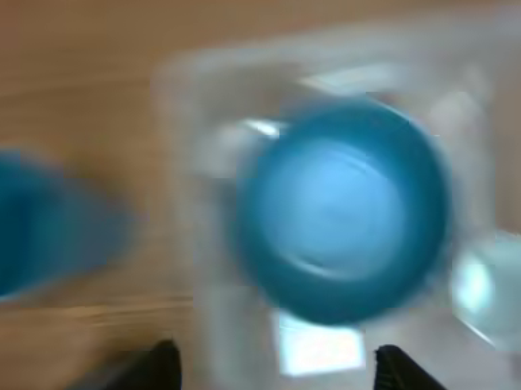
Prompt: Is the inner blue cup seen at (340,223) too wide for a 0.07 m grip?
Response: yes

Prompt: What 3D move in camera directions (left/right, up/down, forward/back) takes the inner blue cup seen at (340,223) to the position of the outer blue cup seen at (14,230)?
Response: left: 0.26 m, down: 0.00 m, back: 0.03 m

